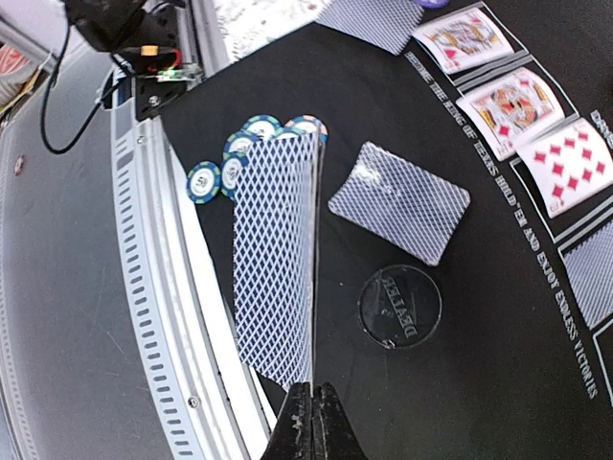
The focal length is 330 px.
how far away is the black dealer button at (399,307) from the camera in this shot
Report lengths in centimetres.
22.1 cm.
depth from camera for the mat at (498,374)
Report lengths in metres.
0.194 m.
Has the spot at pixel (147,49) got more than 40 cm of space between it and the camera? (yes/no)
No.
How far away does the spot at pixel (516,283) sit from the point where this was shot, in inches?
8.0 in.
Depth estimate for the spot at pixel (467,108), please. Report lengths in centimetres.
23.1 cm.
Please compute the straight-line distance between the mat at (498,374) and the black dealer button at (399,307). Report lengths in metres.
0.093 m.
